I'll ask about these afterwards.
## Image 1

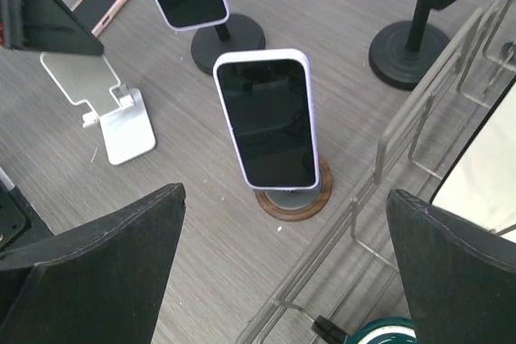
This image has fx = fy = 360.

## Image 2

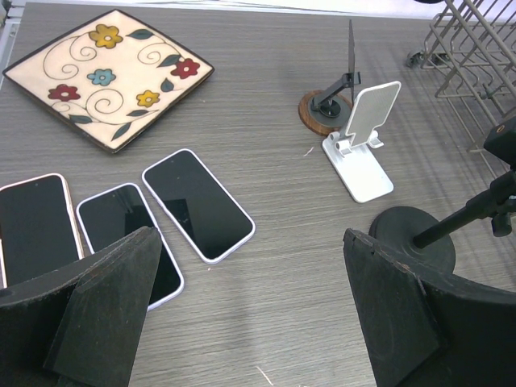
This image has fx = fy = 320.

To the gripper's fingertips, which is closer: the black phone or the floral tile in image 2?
the black phone
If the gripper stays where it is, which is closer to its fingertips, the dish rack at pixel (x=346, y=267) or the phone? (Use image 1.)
the phone
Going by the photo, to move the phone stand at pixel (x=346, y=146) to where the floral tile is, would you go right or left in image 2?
left
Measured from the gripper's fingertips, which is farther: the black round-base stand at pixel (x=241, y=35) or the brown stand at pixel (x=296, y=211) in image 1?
the black round-base stand
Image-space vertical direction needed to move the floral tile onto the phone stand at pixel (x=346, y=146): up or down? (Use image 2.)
down
